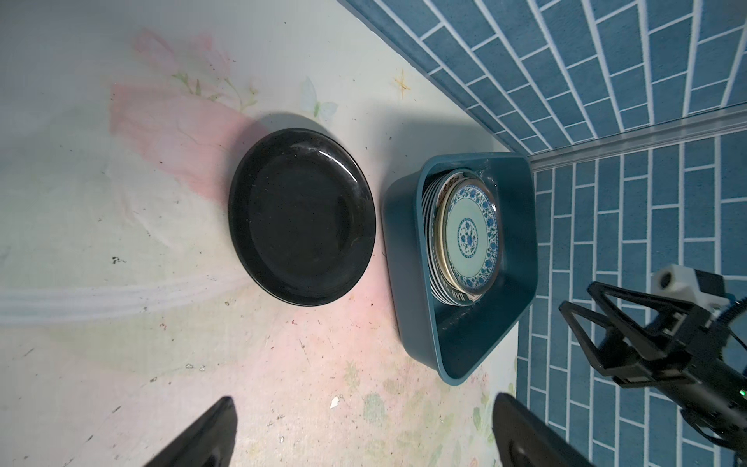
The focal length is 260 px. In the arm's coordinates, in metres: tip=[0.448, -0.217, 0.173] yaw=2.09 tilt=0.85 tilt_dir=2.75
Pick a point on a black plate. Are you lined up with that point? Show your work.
Black plate: pixel (302, 216)
Spot straight below the gripper: (227, 326)
Offset right in the picture ≈ 0.059 m
Offset up in the picture ≈ 0.087 m
Picture right, in the arm's axes = (cos(yaw), sin(yaw)) = (cos(2.09), sin(2.09)) = (-0.496, 0.868)
Picture up, in the arm's axes = (-sin(yaw), cos(yaw)) = (-0.868, -0.496)
Move = offset right × picture right + offset up × picture up = 0.059 × (-0.496, 0.868) + 0.087 × (-0.868, -0.496) = (-0.105, 0.008) m
New position = tip + move = (0.448, -0.217) + (-0.105, 0.008) = (0.343, -0.209) m
Length of the move = √((-0.105)² + 0.008²) = 0.105 m
Lined up (within 0.02 m)? 0.105 ≥ 0.02, so no
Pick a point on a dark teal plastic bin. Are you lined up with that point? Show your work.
Dark teal plastic bin: pixel (449, 337)
Spot straight below the gripper: (227, 326)
Offset right in the picture ≈ 0.292 m
Offset up in the picture ≈ -0.057 m
Picture right, in the arm's axes = (cos(yaw), sin(yaw)) = (cos(2.09), sin(2.09)) = (-0.496, 0.868)
Picture up, in the arm's axes = (-sin(yaw), cos(yaw)) = (-0.868, -0.496)
Move = offset right × picture right + offset up × picture up = 0.292 × (-0.496, 0.868) + (-0.057) × (-0.868, -0.496) = (-0.095, 0.282) m
New position = tip + move = (0.448, -0.217) + (-0.095, 0.282) = (0.353, 0.065) m
Length of the move = √((-0.095)² + 0.282²) = 0.298 m
Lined up (within 0.02 m)? 0.298 ≥ 0.02, so no
